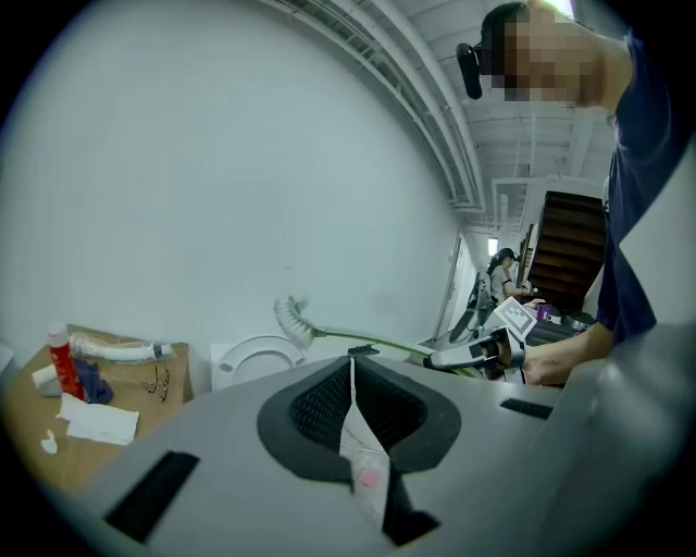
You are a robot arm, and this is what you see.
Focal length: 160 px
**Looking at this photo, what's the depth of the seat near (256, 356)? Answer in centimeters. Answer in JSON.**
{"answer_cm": 49.3}

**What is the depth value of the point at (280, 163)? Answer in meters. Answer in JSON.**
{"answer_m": 0.629}

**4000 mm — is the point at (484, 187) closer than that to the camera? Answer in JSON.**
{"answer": true}

